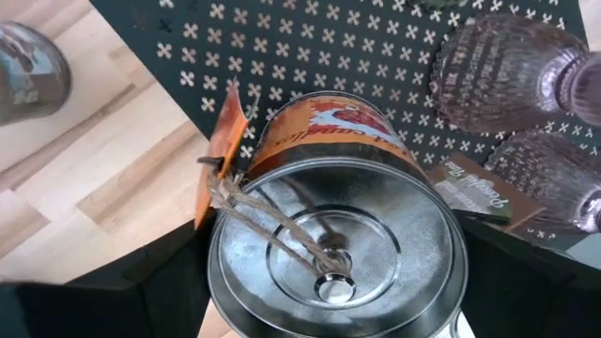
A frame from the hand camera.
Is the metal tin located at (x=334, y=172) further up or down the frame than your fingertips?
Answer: Up.
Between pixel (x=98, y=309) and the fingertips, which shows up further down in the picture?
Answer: Pixel (x=98, y=309).
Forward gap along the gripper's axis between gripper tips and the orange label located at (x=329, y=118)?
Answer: About 10 millimeters.
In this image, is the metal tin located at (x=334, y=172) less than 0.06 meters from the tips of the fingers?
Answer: Yes.
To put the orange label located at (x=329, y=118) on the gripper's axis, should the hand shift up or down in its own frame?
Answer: Up.
